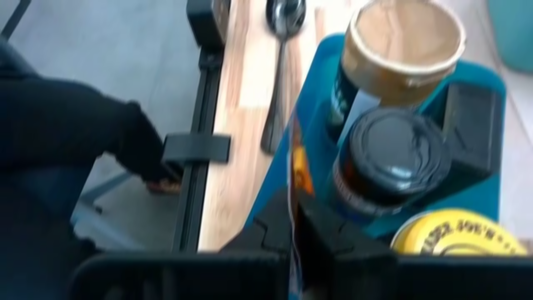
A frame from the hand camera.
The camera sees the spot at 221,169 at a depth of 23.4 cm.
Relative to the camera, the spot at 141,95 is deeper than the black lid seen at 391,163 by 117.0 cm.
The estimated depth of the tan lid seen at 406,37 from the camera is 13.9 cm.
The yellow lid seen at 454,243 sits 9.7 cm from the camera.
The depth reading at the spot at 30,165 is 57.6 cm.
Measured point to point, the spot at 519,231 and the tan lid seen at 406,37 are 17.8 cm apart.
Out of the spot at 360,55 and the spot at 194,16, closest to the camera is the spot at 360,55.
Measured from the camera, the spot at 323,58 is 20.9 cm away.
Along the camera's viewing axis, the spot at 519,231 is 20.2 cm out.
